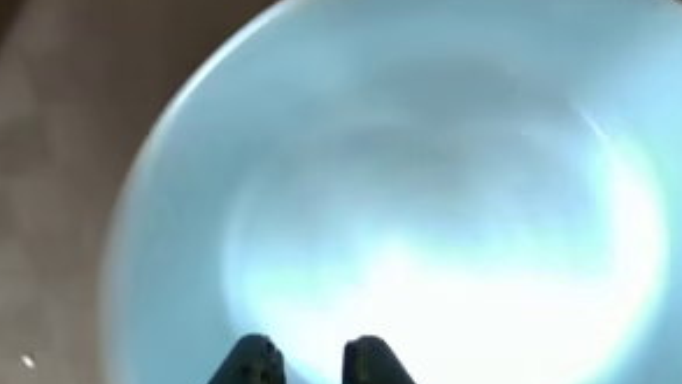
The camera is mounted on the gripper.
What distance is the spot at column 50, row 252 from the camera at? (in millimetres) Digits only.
163
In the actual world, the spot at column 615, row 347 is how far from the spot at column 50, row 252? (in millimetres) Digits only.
119
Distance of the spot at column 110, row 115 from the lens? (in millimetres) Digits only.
165
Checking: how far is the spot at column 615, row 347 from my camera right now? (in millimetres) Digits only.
155
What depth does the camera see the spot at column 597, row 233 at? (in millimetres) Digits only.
158
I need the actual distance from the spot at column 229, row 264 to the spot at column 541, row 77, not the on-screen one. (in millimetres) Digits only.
71
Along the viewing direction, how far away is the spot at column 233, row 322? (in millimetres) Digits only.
151
